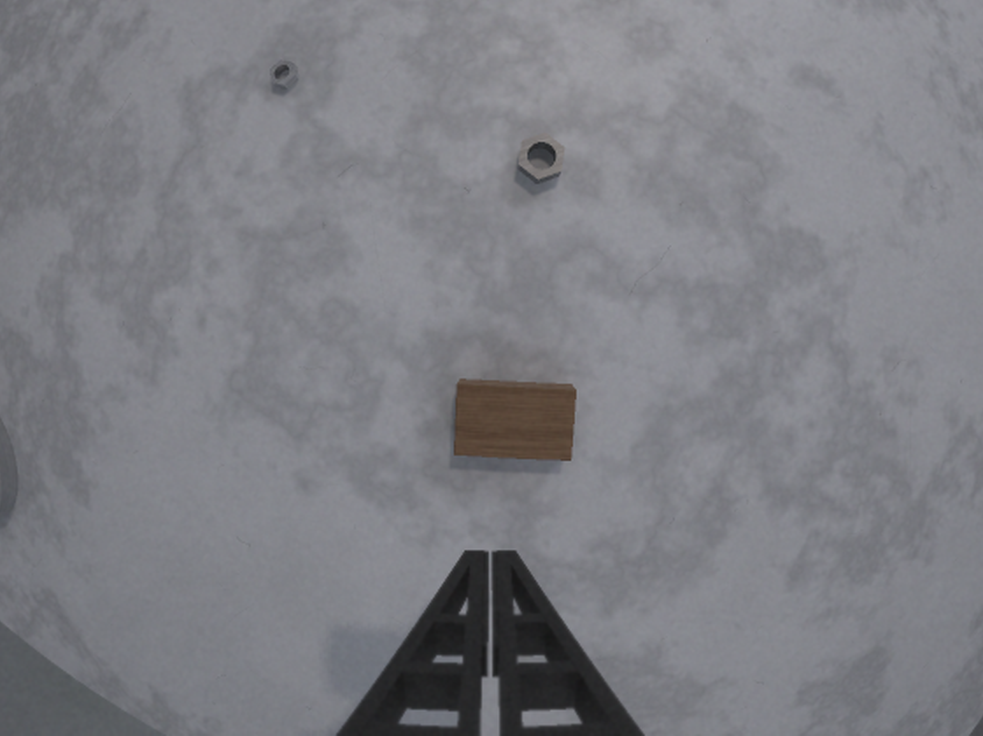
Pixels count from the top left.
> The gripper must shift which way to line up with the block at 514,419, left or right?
Right, I think.
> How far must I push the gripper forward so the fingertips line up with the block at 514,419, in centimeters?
Estimated 11.5 cm.
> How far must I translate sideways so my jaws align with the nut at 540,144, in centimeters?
2.3 cm right to line up with the nut at 540,144.
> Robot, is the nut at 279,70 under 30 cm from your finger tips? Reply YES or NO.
YES
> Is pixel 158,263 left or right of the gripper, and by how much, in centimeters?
Roughly 17.3 cm left for pixel 158,263.
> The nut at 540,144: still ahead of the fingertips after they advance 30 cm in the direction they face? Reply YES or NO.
NO
